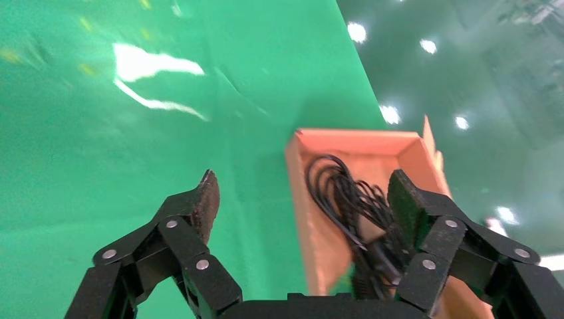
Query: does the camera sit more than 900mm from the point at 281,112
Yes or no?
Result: No.
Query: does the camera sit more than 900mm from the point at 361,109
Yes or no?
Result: No.
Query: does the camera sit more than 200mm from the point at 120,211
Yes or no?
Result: Yes.
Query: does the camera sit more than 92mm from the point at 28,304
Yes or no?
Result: Yes.
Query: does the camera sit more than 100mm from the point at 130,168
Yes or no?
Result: Yes.
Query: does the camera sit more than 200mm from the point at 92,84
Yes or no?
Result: Yes.
